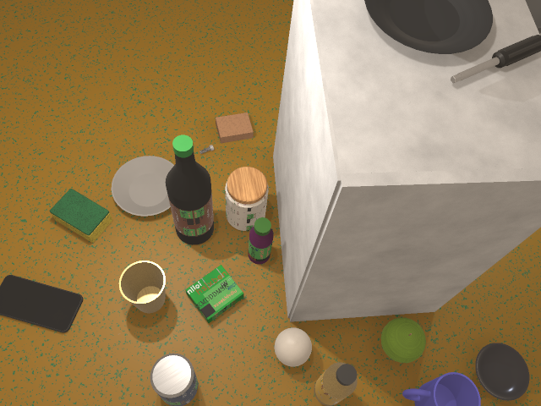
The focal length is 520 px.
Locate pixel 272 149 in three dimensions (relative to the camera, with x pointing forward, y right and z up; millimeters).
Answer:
(1150, 5, 119)

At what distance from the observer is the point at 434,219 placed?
0.604 meters

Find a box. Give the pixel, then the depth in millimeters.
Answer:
[234, 128], 1140 millimeters

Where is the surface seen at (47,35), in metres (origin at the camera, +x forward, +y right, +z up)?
(1.255, -0.528, 0.397)

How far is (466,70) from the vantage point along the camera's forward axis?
58.1cm

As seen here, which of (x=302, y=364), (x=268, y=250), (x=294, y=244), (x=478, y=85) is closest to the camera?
(x=478, y=85)

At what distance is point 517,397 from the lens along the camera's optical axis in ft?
2.990

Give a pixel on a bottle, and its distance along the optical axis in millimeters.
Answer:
[336,384], 790 millimeters

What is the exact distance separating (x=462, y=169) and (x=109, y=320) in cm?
69.3

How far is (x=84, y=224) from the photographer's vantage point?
3.260 ft

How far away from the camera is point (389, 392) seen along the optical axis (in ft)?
3.035

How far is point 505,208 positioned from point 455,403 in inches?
19.17

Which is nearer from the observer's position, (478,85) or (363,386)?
(478,85)

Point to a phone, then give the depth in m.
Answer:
(36, 304), 0.951 m

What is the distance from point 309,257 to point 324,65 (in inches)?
10.18

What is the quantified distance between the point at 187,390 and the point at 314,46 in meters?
0.537

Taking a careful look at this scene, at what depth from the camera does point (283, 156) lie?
0.954 metres

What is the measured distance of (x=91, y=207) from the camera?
1011mm

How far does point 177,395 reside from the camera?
2.591 ft
